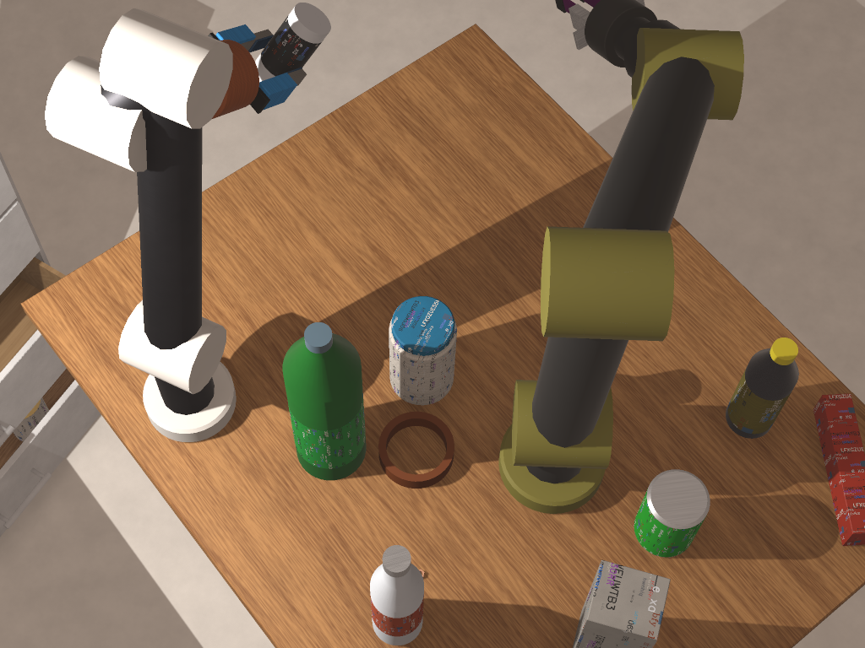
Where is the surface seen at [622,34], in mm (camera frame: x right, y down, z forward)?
(224, -342, 1646)

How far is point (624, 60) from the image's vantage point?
1629 mm

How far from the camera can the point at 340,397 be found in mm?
1544

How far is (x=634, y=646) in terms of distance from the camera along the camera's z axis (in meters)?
1.50

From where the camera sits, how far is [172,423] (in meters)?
1.74

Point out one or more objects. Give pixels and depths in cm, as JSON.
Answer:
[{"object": "box", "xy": [843, 463], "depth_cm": 172.1}]

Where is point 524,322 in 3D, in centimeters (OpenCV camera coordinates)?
(12.3, -0.2, 185.7)

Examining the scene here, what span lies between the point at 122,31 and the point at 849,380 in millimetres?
1761

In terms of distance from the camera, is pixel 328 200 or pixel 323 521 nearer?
pixel 323 521

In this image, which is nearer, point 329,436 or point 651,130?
point 651,130

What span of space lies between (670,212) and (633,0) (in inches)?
16.78

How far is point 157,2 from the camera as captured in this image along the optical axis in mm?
3045

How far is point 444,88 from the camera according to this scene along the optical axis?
6.680ft

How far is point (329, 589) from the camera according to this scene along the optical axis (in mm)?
1681

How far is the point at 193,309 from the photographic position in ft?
5.16

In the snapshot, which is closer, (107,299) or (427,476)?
(427,476)

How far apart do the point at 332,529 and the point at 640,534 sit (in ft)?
1.23

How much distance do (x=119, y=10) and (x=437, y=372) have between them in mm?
1658
